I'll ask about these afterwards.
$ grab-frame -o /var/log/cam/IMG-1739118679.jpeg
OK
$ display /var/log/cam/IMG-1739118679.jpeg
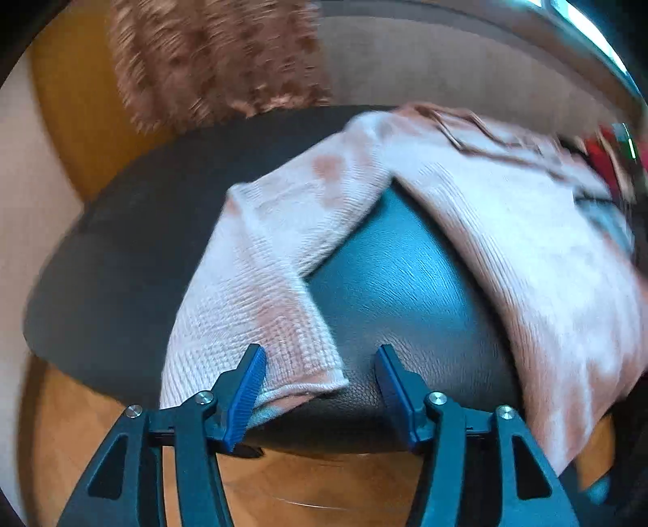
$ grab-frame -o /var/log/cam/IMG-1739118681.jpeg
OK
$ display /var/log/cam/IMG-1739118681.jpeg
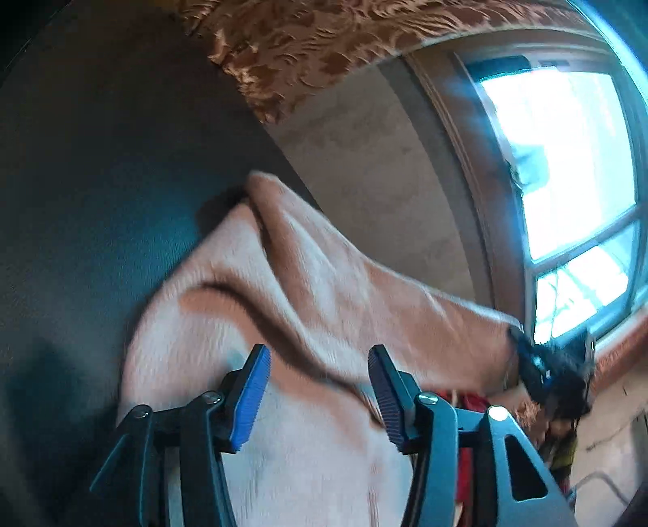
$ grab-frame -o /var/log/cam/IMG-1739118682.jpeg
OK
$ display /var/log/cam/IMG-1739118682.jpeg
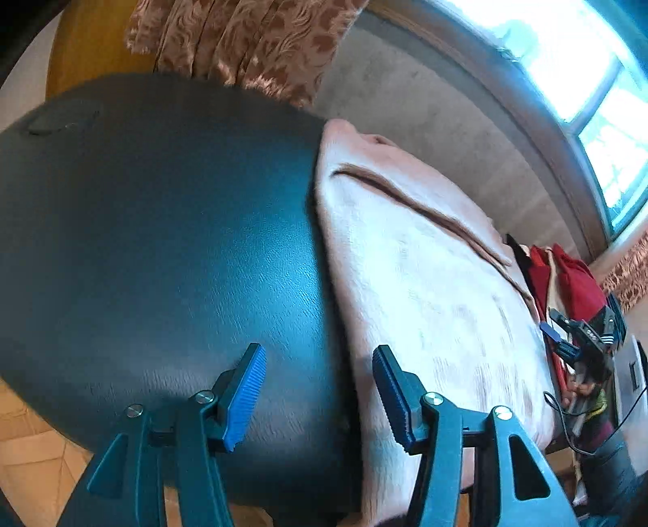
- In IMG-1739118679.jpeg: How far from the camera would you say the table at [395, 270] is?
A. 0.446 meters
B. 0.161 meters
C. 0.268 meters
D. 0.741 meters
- B
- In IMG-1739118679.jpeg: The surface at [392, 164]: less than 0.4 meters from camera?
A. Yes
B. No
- A
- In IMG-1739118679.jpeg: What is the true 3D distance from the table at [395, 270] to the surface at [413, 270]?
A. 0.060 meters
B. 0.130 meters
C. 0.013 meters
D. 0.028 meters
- C
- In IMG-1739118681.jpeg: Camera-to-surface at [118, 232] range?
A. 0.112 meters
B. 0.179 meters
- A
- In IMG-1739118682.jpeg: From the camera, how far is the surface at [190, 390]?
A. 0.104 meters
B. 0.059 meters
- A
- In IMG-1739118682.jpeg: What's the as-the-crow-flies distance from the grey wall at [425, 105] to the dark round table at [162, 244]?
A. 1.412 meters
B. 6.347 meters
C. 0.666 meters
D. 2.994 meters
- C
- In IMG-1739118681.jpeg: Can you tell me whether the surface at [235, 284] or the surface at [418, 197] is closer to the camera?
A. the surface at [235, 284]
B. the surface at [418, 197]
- A
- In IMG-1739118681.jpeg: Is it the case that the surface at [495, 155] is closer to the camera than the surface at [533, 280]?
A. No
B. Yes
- B
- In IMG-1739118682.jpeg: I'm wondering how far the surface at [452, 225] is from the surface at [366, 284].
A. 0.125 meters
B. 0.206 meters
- B
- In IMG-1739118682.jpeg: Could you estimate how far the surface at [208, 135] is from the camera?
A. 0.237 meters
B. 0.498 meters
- A
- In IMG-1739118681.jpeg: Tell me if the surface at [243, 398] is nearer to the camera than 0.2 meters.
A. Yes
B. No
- A
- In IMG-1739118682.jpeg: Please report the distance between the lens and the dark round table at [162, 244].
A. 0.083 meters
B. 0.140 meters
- B
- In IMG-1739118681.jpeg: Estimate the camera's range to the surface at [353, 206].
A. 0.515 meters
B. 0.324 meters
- A
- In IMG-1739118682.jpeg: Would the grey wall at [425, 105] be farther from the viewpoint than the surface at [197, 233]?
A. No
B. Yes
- B
